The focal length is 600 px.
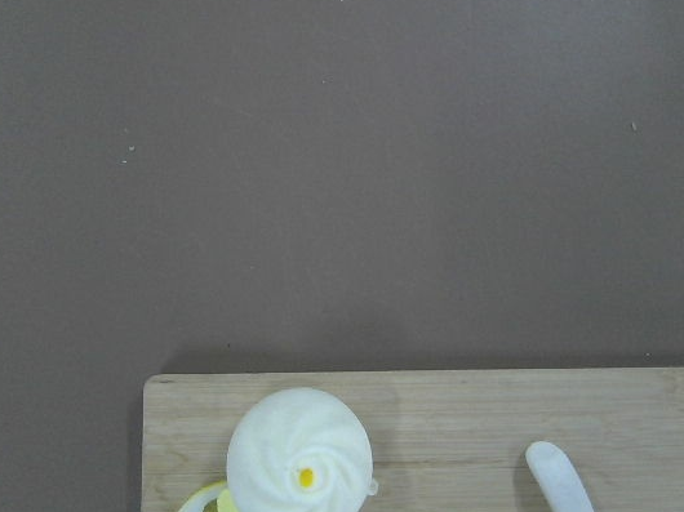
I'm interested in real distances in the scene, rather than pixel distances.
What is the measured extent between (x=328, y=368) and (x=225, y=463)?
63 mm

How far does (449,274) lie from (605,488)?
0.391 feet

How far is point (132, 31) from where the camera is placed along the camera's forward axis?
293mm

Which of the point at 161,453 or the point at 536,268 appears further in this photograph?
the point at 536,268

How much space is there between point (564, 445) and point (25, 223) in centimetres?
26.9

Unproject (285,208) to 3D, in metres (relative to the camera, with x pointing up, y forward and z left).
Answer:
(0.023, 0.290, 0.027)

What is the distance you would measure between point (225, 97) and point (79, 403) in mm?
159

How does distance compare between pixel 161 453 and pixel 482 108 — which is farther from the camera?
pixel 482 108

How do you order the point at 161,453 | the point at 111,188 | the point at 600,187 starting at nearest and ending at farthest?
1. the point at 161,453
2. the point at 111,188
3. the point at 600,187

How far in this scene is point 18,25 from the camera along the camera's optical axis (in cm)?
28.9

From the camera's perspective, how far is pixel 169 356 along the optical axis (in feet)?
0.911

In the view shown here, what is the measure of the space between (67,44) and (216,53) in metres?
0.071

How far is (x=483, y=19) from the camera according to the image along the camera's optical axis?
0.309 metres

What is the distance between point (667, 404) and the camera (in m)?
0.279

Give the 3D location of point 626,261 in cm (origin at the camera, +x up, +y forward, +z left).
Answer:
(-0.3, 30.1, -14.2)

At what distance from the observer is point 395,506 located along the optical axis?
26.3cm

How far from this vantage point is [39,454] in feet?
0.880

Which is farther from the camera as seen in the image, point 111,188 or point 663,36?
point 663,36

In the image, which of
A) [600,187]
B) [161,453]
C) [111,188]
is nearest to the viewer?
[161,453]

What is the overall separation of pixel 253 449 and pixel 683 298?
0.732ft

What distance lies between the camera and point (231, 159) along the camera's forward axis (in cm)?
29.0

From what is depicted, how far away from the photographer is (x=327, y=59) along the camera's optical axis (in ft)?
0.983

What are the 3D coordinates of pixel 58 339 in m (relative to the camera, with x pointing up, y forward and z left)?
(-0.039, 0.274, 0.130)
